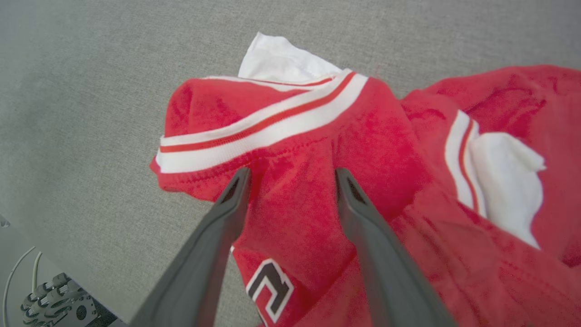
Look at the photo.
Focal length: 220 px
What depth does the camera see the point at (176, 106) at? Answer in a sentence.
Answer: Relative to the camera, the point at (176, 106) sits at a depth of 12.8 cm.
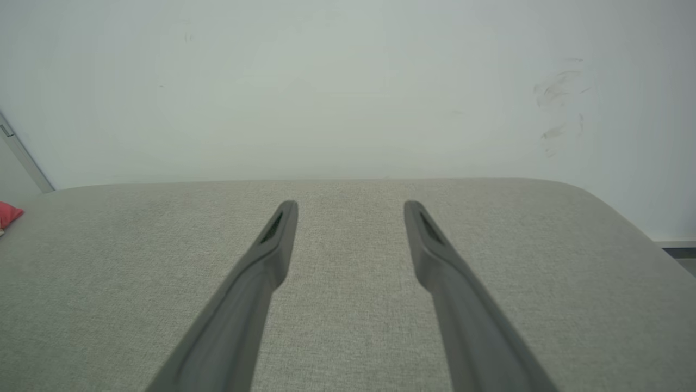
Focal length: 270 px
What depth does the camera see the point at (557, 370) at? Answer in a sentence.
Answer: Relative to the camera, the point at (557, 370) sits at a depth of 19.1 cm.
